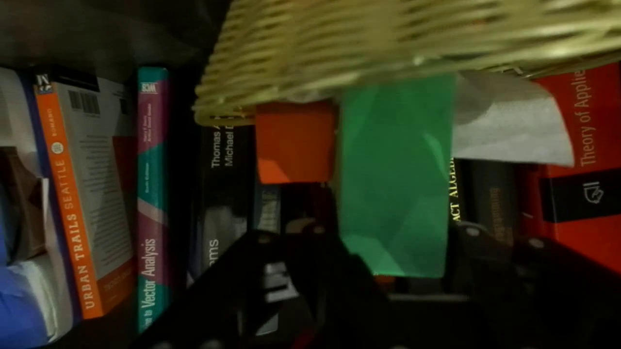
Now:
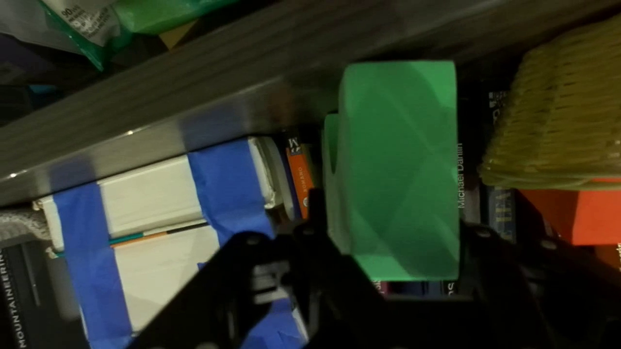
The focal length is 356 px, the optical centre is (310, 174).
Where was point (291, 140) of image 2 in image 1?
[40, 77]
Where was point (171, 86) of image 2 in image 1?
out of view
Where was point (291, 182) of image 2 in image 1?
[38, 125]
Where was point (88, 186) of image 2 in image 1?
out of view
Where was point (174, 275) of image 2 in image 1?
out of view
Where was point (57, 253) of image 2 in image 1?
out of view
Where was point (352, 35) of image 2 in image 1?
out of view
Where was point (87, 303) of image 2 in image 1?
out of view
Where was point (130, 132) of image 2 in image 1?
out of view
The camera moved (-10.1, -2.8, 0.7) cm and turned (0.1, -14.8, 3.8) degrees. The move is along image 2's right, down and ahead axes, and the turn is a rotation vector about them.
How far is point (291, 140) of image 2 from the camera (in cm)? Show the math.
Match in image 1: (40, 77)
Lens distortion: small
Corrected for the turn = (40, 77) rotated by (-0.1, 14.8, -3.8) degrees = (159, 104)
Disparity in x = 159 − 291 = -132 px
Pixels from centre = 159 − 310 = -151 px
Depth = (focal length × move right − pixels from centre × move ahead) ÷ disparity = (356 × (-10.1) − (-151) × 0.7) ÷ (-132) = (-3595.6 − (-105.7)) ÷ (-132) = -3489.9 ÷ (-132) = 26.4 cm
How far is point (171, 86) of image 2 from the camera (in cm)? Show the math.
Match in image 1: out of view, so can't triangulate
Estimated depth ≈ 13.9 cm
